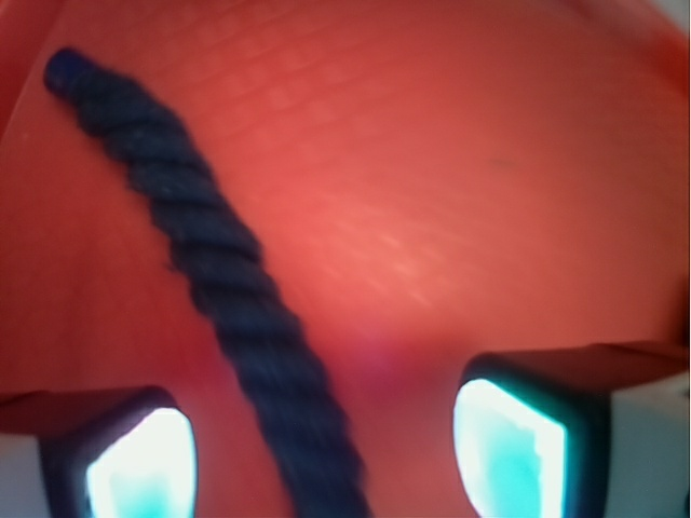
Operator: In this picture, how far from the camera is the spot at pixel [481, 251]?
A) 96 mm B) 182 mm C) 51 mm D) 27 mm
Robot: A
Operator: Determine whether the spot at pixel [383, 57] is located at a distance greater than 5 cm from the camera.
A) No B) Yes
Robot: B
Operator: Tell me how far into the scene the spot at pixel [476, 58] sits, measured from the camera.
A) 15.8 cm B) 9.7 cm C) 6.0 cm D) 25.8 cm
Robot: B
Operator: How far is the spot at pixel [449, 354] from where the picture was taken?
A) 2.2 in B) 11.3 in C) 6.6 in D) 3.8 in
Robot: D
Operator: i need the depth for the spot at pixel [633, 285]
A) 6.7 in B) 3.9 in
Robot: B
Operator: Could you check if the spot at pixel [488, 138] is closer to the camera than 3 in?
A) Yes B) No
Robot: B
